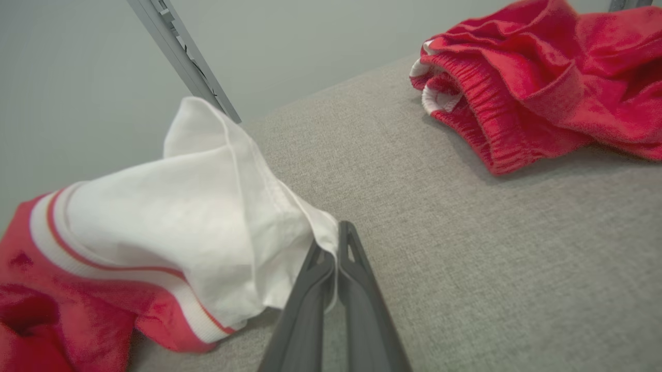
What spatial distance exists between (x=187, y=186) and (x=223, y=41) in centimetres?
55.3

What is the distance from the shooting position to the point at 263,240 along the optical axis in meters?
0.094

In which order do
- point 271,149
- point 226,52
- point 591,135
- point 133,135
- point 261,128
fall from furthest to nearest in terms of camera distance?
point 133,135, point 226,52, point 261,128, point 271,149, point 591,135

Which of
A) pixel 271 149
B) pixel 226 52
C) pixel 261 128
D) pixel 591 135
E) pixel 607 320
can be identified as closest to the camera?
pixel 607 320

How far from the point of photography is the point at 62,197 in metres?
0.088

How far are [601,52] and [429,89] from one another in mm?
87

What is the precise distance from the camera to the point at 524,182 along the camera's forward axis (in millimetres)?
127

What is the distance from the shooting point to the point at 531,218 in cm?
11.4

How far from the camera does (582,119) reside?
0.333 feet

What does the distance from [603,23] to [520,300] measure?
14.6 cm

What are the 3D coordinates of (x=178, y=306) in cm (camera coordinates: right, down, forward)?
(-6.3, 4.1, 10.5)

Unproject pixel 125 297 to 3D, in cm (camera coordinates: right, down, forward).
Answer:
(-8.5, 3.7, 10.4)

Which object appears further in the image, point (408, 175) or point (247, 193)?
point (408, 175)

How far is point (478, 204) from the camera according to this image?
0.126 metres

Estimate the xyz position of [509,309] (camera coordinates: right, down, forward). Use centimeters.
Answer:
(6.7, 3.8, 9.3)

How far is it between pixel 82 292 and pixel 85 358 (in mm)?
29

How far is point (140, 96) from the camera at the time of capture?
551mm

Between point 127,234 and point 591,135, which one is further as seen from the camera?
point 591,135

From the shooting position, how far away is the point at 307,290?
0.071 meters

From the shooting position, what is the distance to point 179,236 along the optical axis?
9.1 cm

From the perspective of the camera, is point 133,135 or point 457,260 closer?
point 457,260

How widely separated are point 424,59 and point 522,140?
90mm

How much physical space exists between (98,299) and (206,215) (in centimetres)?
6.0
